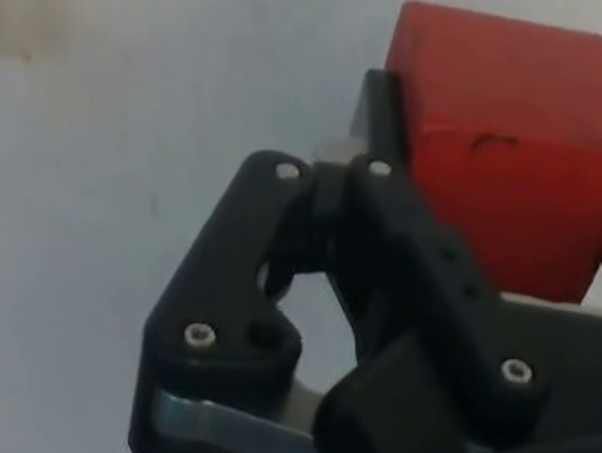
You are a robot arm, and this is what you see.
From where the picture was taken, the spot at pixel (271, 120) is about 47 centimeters away.
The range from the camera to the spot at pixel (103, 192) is 49 centimeters.
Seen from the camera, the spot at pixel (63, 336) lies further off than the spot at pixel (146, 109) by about 8 centimeters.
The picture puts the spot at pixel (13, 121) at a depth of 47 centimeters.
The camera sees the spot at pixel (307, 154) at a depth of 48 centimeters.
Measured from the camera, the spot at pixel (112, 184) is 49 centimeters away.
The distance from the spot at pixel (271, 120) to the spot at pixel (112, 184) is 8 centimeters.
